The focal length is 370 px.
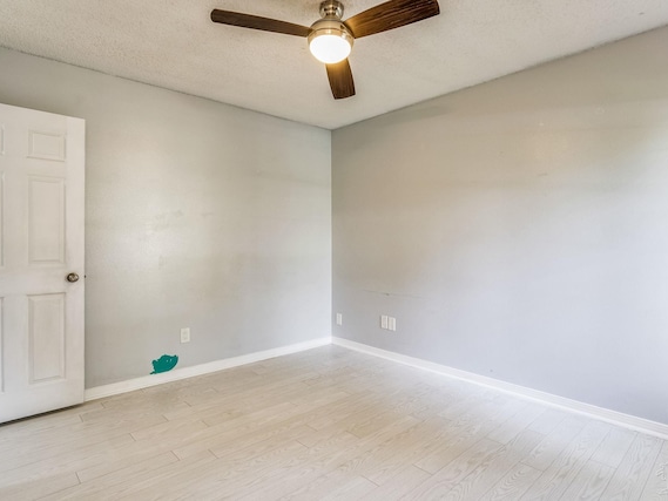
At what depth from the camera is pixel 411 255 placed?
3.44m

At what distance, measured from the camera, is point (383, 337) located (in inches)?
146

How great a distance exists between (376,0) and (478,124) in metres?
1.43

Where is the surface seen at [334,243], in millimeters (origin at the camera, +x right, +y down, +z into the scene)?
(4, -80, 4229)

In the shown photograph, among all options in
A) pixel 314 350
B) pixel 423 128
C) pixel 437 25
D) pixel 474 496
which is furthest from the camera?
pixel 314 350

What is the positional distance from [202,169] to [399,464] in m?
2.74

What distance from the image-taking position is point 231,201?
348 cm

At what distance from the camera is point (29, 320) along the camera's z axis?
2458mm

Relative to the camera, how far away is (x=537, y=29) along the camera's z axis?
7.13ft

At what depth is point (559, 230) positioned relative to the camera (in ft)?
8.25

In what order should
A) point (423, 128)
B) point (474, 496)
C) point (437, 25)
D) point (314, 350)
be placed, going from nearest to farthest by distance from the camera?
point (474, 496), point (437, 25), point (423, 128), point (314, 350)

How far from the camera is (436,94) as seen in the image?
315cm

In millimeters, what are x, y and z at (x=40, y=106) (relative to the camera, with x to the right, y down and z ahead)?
(-2017, -994, 2610)

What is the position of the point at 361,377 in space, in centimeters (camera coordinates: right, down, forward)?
(24, 110, 318)

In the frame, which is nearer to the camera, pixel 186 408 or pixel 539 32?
pixel 539 32

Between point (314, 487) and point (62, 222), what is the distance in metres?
2.32

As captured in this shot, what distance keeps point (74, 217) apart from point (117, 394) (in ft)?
4.43

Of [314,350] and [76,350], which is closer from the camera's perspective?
[76,350]

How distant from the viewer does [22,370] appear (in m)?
2.42

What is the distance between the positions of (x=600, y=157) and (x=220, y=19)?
7.87 ft

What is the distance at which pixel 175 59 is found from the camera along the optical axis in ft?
8.48

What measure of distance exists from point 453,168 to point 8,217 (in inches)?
125

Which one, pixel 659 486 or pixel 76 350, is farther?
pixel 76 350
